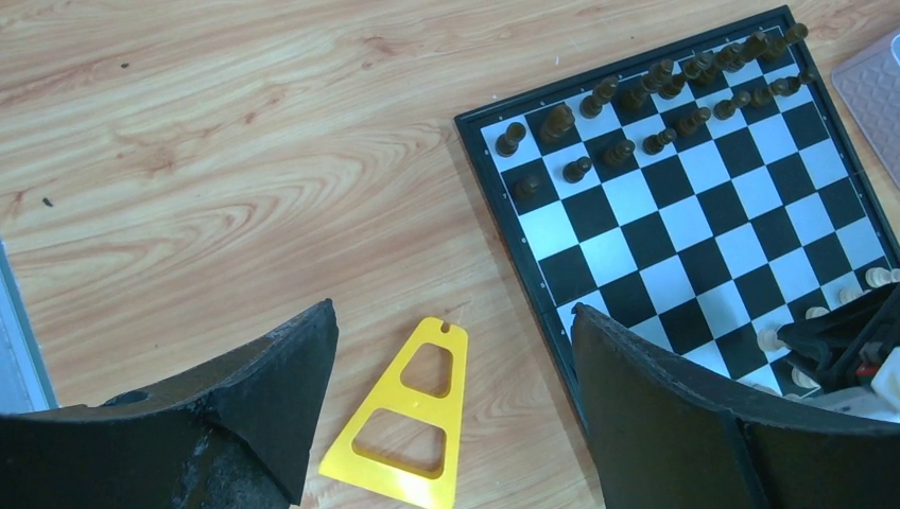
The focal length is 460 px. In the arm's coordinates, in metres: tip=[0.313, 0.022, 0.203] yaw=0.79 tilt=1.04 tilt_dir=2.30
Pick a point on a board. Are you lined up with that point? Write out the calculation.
Board: at (710, 238)
Spot straight below the gripper: (426, 319)
Gap right in the picture ≈ 0.222 m
Gap up in the picture ≈ 0.066 m
Picture right, in the arm's axes = (cos(yaw), sin(yaw)) = (cos(0.79), sin(0.79)) = (0.704, 0.710)
Picture up, in the arm's axes = (-sin(yaw), cos(yaw)) = (-0.710, 0.704)
Move = gap right · picture right + gap up · picture up = 0.222 · (0.704, 0.710) + 0.066 · (-0.710, 0.704) = (0.109, 0.204) m
Goal = tip + move = (0.313, 0.022) + (0.109, 0.204) = (0.422, 0.226) m
Length of the move = √(0.109² + 0.204²) = 0.231 m
Lined up (within 0.02 m)? 0.231 ≥ 0.02, so no
